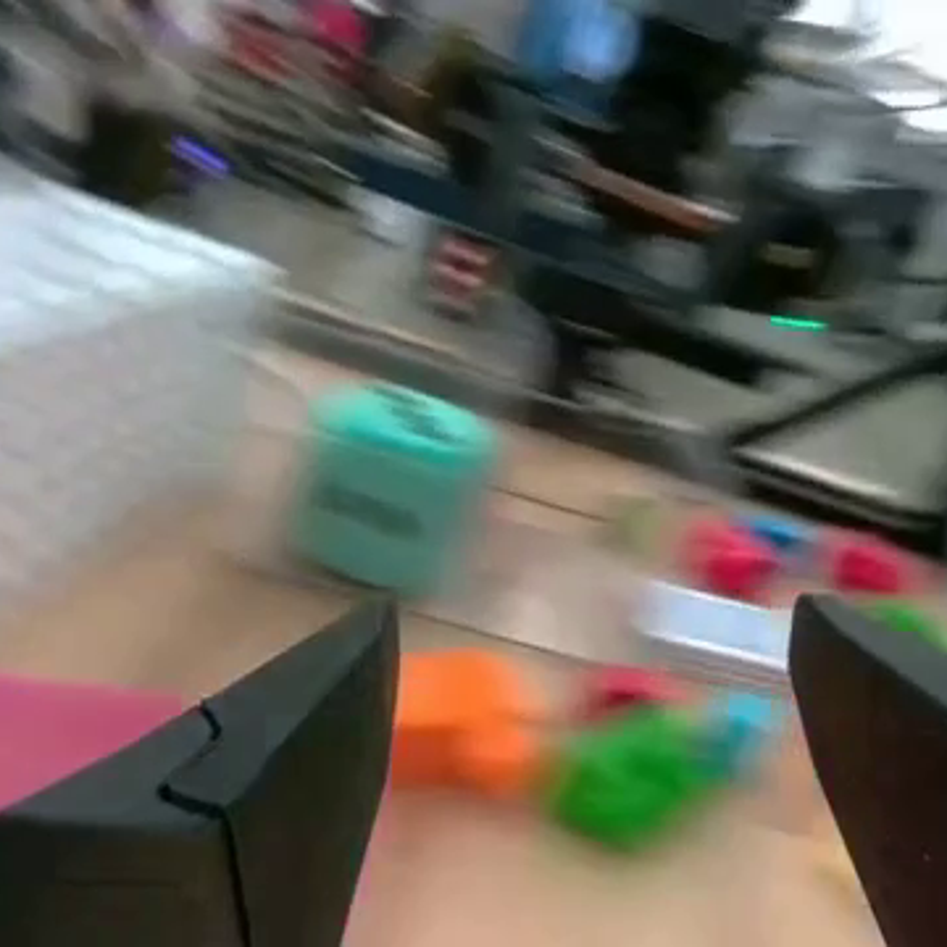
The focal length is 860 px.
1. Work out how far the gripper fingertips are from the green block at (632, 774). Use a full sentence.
The straight-line distance between the gripper tips and the green block at (632, 774) is 23.6cm.
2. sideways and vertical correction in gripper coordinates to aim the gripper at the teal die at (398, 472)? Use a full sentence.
The in-plane displacement from the gripper axis to the teal die at (398, 472) amounts to 7.2cm to the left and 7.8cm down.
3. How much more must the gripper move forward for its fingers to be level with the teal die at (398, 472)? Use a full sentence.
Ignoring sideways offset, the teal die at (398, 472) is ahead of the fingertips along the gripper's axis by 28.6cm.
